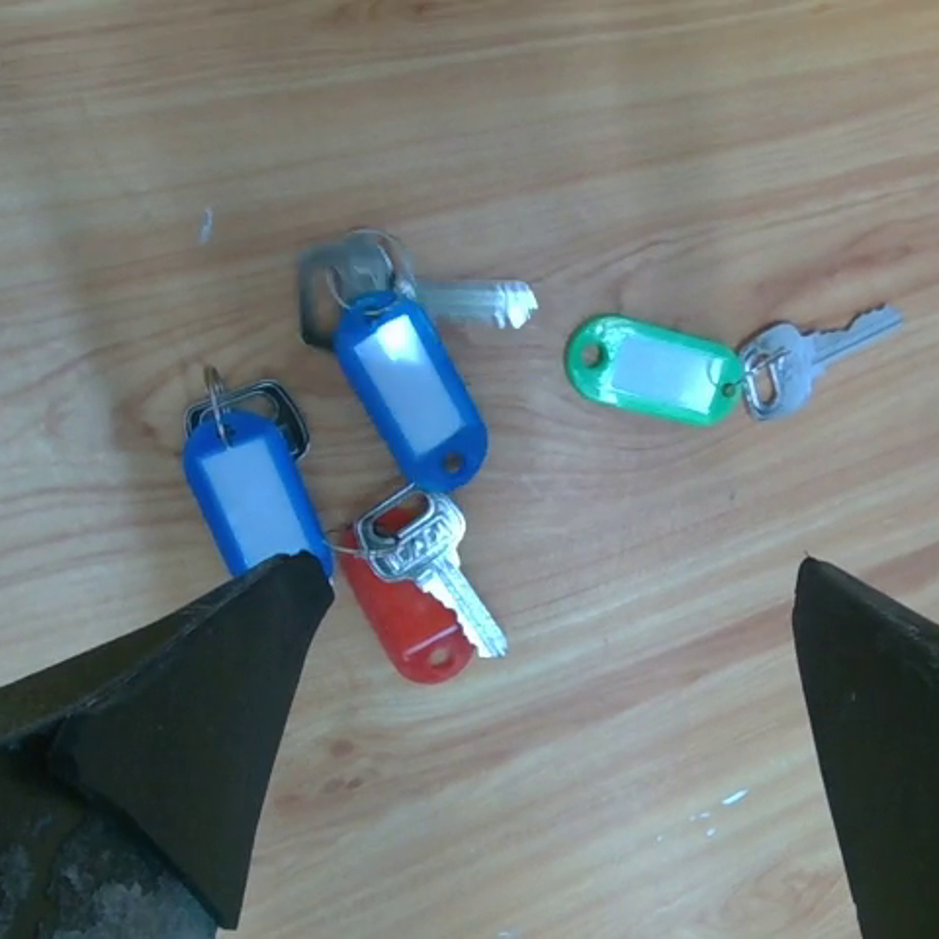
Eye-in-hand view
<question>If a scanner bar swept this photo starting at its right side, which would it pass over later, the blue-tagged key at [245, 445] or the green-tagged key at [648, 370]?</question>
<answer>the blue-tagged key</answer>
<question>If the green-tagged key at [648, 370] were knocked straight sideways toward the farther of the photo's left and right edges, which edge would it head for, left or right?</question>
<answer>left</answer>
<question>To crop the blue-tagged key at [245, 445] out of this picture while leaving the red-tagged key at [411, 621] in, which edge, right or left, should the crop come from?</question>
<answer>left</answer>
